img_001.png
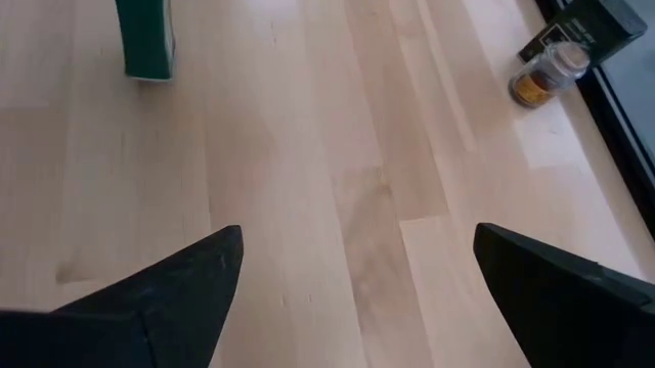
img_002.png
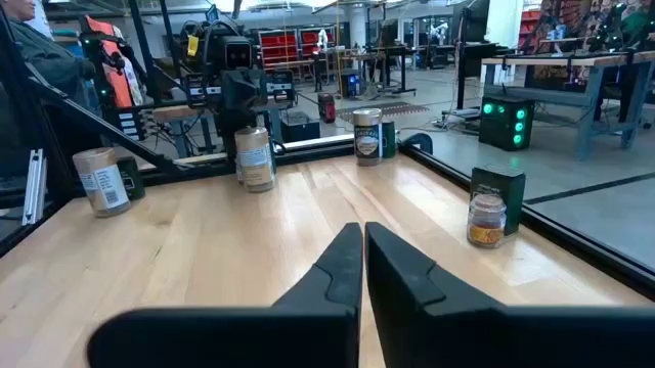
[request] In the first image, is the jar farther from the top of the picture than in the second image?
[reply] no
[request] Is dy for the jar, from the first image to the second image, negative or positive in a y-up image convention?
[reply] negative
